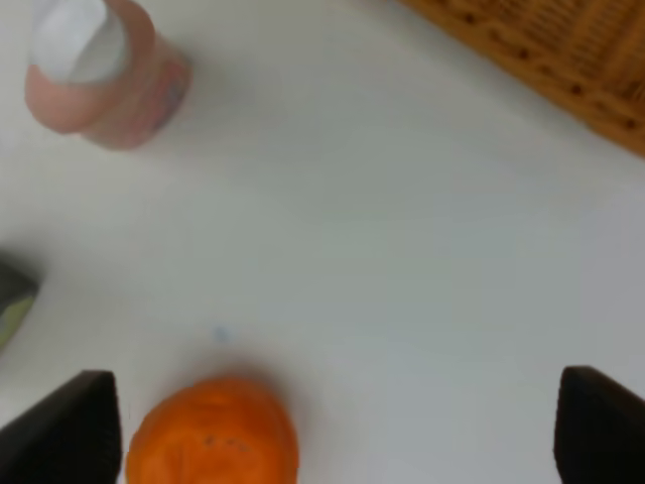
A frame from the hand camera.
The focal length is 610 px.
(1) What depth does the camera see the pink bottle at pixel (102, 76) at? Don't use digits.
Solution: nineteen centimetres
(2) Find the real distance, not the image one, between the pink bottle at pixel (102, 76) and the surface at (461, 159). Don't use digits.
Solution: nineteen centimetres
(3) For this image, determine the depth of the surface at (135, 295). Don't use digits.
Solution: thirty centimetres
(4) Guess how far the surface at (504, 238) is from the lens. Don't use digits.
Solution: thirty-two centimetres
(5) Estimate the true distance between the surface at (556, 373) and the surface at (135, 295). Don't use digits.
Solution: twenty-two centimetres
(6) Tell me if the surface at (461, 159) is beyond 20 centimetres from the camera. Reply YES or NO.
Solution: YES
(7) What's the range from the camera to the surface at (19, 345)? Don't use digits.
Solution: twenty-nine centimetres
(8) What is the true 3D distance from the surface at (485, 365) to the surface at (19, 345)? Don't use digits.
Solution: twenty-three centimetres
